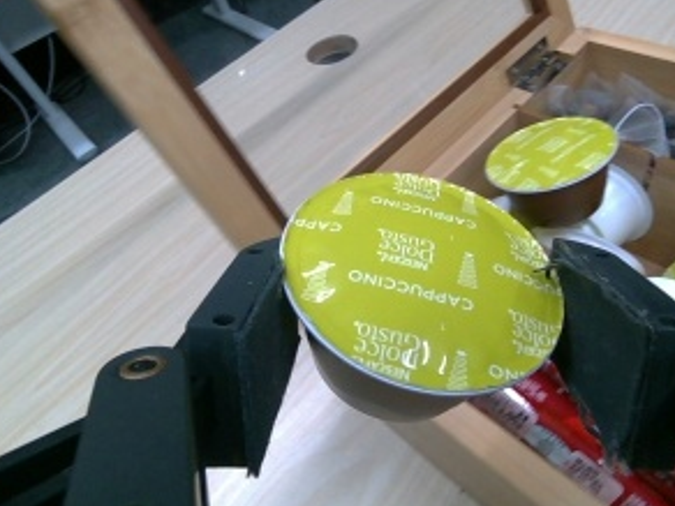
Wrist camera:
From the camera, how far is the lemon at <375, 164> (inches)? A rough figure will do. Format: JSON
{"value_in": null}
Give the depth of the point at <428, 12> relative to the camera. (Unit: inches) A rough figure will do. Format: JSON
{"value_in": 19}
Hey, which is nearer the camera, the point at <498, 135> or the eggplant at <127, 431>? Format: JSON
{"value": null}
Locate a green-lidded brown coffee capsule with one point. Format: JSON
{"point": [419, 278]}
